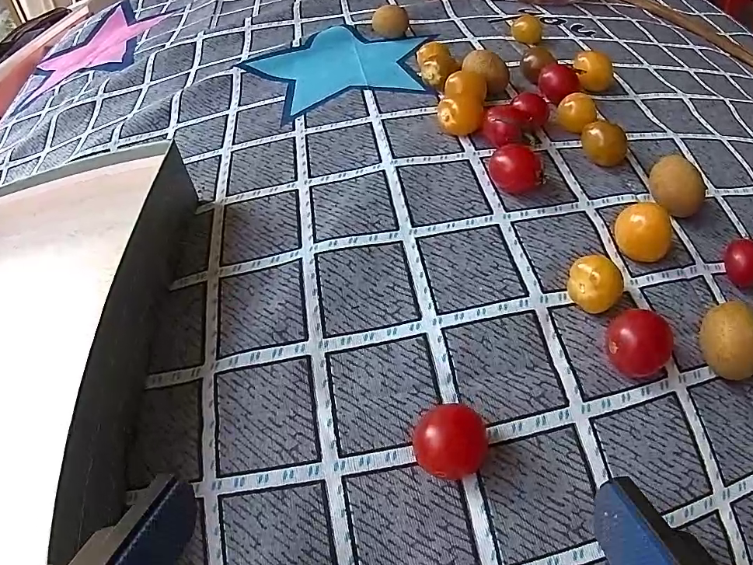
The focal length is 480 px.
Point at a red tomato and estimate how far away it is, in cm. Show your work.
Location: (449, 434)
Edge pixels: (433, 475), (467, 407)
Size in the image = √((467 − 433)² + (475 − 407)²) = 76 px
Actual size ≈ 2.1 cm
Distance from the camera = focal length × actual size ÷ size in the image = 480 × 2.1 ÷ 76 = 13.3 cm
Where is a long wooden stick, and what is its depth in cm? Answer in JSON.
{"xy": [712, 35], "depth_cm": 28.9}
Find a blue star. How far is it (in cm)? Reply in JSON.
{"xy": [337, 59], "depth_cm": 27.1}
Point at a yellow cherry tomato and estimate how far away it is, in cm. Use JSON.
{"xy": [596, 284], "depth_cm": 15.0}
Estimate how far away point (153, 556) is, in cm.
8.4
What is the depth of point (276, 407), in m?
0.151
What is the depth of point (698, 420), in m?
0.136
